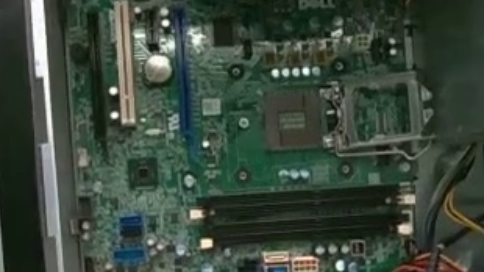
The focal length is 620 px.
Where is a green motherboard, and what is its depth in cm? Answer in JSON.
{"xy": [250, 111], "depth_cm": 44.5}
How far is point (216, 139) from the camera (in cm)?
44.4
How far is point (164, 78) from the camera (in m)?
0.436
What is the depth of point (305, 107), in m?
0.443
